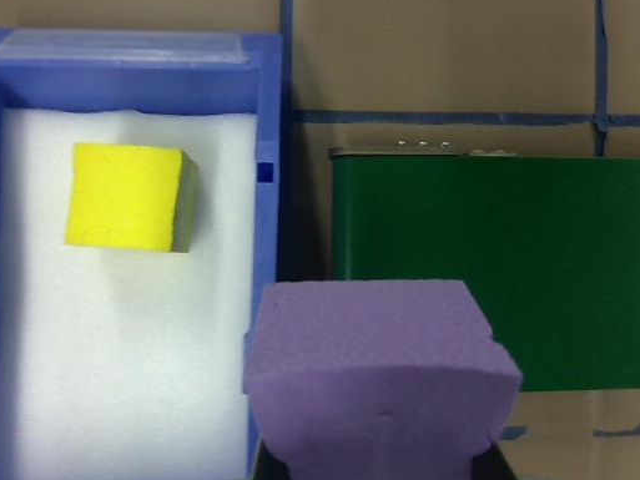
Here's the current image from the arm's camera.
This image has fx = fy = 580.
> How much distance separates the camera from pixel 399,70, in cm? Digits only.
42.8
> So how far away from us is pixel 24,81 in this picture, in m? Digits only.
0.369
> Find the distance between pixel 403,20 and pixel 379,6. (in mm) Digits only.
20
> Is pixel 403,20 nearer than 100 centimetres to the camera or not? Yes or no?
yes
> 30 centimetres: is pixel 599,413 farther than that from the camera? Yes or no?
yes
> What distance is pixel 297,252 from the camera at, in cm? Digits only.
42.1
